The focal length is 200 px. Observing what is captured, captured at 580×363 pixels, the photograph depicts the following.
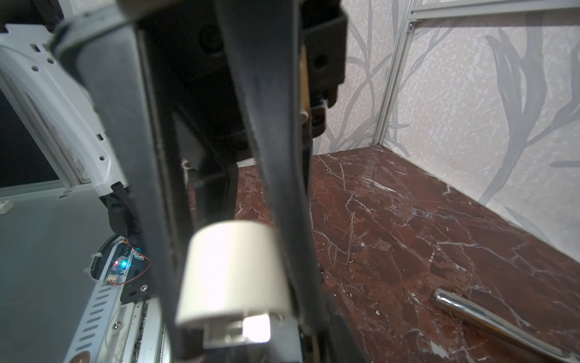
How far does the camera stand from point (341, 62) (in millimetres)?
84

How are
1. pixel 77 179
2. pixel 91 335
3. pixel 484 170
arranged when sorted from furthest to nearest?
pixel 77 179 > pixel 484 170 > pixel 91 335

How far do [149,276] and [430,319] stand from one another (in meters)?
0.45

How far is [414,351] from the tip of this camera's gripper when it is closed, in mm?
297

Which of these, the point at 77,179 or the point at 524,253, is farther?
the point at 77,179

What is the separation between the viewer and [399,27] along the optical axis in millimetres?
654

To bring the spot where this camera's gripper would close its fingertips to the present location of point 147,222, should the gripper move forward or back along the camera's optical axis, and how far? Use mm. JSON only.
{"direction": "back", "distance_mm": 48}

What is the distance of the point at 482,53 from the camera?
1.636 ft

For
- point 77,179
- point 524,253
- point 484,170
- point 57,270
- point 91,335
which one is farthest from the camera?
point 77,179

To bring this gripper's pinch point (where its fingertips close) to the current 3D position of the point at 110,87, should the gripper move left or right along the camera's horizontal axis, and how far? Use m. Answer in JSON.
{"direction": "left", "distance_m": 0.043}

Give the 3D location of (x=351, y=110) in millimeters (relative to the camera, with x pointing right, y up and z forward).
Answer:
(256, 250, 757)

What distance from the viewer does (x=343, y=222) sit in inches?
18.14

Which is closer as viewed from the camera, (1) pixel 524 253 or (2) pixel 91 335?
(2) pixel 91 335

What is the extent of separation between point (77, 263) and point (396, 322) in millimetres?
546

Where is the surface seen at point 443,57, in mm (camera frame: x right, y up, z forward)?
(458, 333, 580)

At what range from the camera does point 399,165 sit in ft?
2.19

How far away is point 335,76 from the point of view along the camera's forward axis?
3.51 inches

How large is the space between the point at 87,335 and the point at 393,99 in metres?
0.96

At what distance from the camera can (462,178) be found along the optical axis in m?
0.58

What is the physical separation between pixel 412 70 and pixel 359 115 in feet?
0.66

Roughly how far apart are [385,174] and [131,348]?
26.25 inches

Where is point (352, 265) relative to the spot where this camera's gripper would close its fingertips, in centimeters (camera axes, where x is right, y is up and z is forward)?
(12.9, -9.1, 27.8)

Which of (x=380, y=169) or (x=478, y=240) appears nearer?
(x=478, y=240)

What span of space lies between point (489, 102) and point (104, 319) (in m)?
0.88

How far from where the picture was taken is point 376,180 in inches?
23.50

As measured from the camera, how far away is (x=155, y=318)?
0.984ft

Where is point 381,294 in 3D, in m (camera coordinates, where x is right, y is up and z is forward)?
(0.160, -0.169, 0.331)
